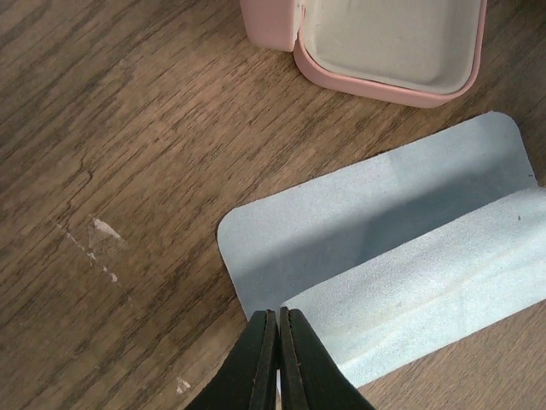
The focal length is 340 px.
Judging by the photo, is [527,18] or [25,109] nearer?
[25,109]

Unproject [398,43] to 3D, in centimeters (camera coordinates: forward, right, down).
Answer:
(13.3, 4.9, -6.6)

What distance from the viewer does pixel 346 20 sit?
5.14 inches

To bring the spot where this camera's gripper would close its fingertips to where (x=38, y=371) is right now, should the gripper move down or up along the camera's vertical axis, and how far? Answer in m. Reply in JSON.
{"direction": "down", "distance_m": 0.023}

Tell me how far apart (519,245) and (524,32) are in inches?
3.65

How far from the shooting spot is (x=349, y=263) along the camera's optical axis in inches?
5.17

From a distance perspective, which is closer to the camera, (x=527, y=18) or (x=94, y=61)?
(x=94, y=61)

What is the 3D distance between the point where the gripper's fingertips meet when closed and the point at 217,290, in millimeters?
37

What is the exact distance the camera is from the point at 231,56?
0.416 feet

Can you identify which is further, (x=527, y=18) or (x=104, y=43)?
(x=527, y=18)

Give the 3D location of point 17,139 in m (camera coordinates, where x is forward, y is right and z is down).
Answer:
(0.116, -0.091, -0.024)

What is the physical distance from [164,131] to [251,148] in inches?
1.28

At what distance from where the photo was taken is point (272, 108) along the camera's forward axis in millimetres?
129

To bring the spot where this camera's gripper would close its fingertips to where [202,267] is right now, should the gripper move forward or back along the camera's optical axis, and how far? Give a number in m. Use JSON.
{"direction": "forward", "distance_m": 0.029}

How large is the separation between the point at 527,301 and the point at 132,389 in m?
0.162

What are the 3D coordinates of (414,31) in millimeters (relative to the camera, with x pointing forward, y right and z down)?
(134, 56, -72)

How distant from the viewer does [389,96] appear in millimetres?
126

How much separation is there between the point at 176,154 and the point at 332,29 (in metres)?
0.077

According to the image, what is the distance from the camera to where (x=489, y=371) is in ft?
0.456

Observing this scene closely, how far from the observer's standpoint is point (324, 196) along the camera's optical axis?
13.1 cm

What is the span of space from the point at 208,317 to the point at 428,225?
9.4cm

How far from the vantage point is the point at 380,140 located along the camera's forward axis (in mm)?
134

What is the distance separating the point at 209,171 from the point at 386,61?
0.270ft

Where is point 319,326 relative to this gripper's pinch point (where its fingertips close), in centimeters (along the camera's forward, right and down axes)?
(2.5, 1.5, 0.8)

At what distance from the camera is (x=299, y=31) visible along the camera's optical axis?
0.380 ft
